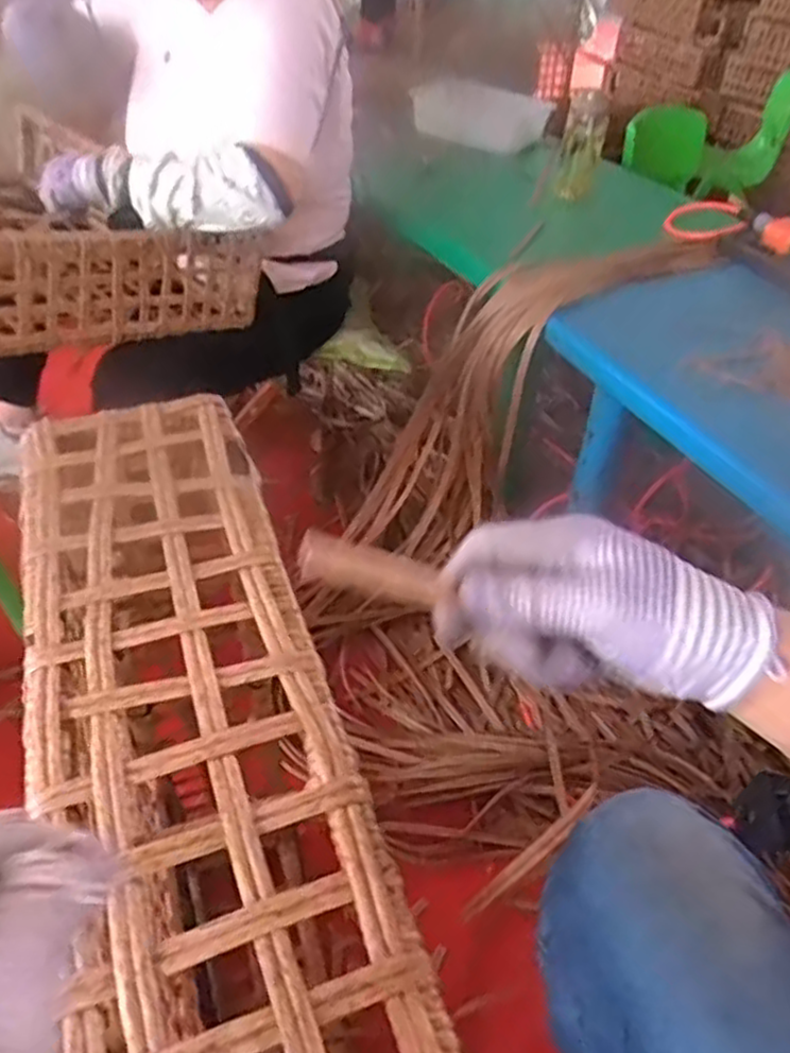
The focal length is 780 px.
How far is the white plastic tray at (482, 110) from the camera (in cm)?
166.9
